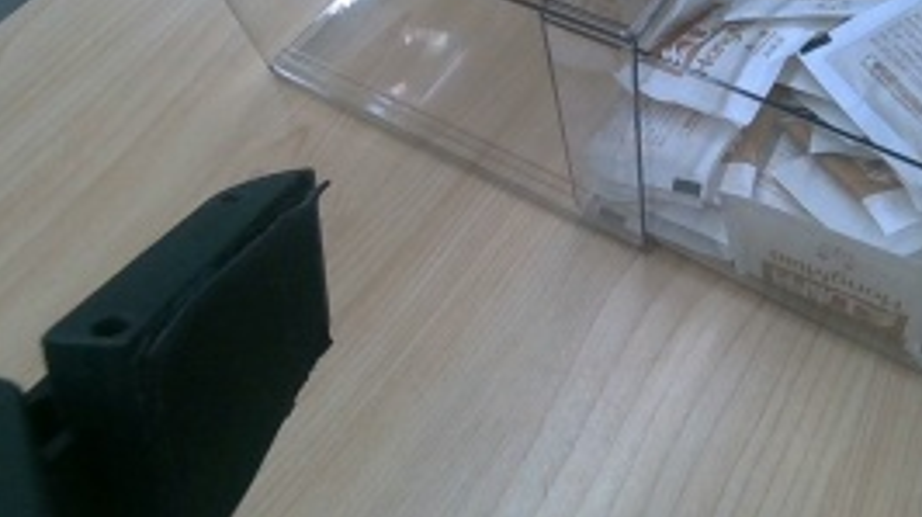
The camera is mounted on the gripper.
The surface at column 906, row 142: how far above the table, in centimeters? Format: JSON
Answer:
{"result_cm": 7.1}
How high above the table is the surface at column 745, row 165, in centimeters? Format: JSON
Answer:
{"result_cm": 4.6}
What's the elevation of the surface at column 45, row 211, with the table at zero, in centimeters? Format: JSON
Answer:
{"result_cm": 0.0}
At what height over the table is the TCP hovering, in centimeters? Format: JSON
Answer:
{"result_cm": 14.0}
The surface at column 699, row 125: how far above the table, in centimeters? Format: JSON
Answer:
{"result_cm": 5.0}
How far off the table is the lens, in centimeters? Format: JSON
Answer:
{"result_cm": 23.9}
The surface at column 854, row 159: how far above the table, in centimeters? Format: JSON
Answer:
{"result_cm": 5.0}
